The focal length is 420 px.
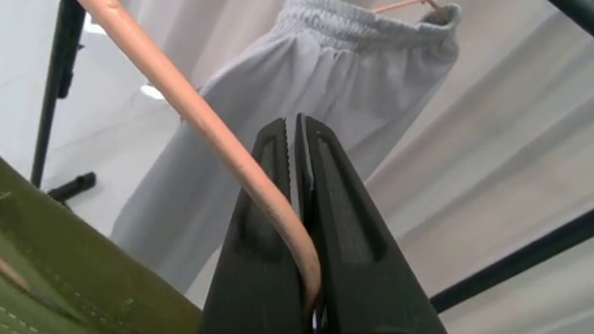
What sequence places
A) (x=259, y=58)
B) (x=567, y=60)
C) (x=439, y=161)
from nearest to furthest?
1. (x=259, y=58)
2. (x=567, y=60)
3. (x=439, y=161)

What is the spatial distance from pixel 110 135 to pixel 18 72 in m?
0.38

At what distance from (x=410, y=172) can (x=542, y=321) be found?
53.0 centimetres

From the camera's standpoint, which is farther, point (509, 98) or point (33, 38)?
point (33, 38)

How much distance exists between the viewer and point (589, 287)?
3.688 ft

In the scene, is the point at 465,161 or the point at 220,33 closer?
the point at 465,161

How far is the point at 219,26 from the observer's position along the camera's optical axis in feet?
4.70

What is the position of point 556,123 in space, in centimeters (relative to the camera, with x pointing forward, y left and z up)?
(99.2, -57.9, 9.9)

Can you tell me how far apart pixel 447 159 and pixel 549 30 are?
0.38m

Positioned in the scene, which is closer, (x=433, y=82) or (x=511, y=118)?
(x=433, y=82)

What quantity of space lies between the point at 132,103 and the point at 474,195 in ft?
3.91

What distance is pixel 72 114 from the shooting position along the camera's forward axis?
4.477ft

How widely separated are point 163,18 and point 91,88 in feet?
1.20

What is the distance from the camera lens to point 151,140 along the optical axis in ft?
4.88

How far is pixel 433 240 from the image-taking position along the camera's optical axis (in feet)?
4.28

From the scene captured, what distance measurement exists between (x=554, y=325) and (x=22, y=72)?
5.872ft

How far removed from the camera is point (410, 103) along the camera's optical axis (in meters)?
0.51

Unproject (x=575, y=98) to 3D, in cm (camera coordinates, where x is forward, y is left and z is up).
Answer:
(95.6, -59.8, 14.9)

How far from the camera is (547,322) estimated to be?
48.29 inches

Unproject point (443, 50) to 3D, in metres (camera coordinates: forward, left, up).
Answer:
(0.459, -0.155, 0.125)

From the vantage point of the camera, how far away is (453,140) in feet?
3.73

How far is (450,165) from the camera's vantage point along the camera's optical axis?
3.827 ft

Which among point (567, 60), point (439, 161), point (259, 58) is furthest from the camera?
point (439, 161)
